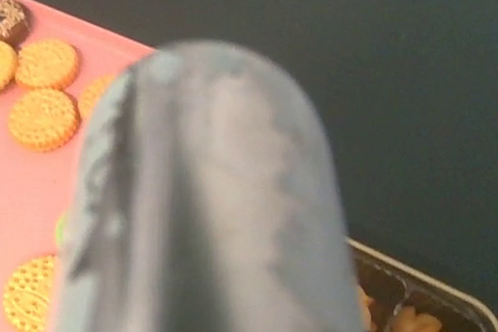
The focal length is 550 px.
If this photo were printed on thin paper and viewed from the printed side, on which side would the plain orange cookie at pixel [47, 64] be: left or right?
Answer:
left
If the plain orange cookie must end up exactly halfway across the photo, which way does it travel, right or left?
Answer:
right
